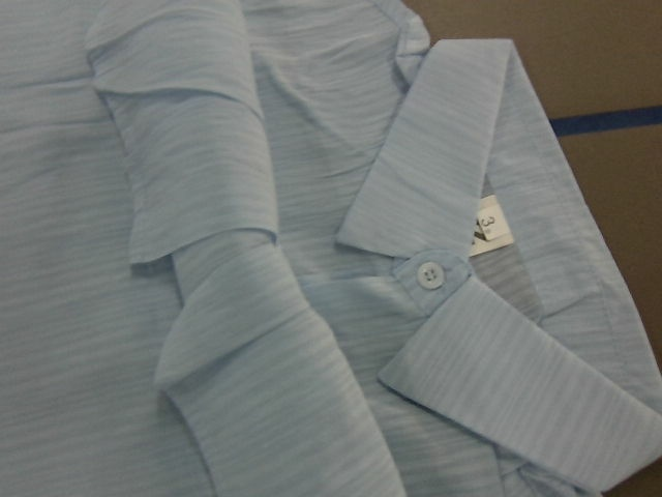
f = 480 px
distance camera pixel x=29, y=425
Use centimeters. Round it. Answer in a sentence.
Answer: The distance from the camera to pixel x=29, y=425 is 20 centimeters.
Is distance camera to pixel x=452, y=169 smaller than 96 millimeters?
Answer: No
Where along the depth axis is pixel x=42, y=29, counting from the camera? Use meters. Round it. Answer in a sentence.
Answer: The camera is separated from pixel x=42, y=29 by 0.25 meters.
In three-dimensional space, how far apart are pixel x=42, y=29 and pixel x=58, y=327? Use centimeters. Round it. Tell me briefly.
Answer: Straight-line distance, pixel x=42, y=29 to pixel x=58, y=327: 16 centimeters.
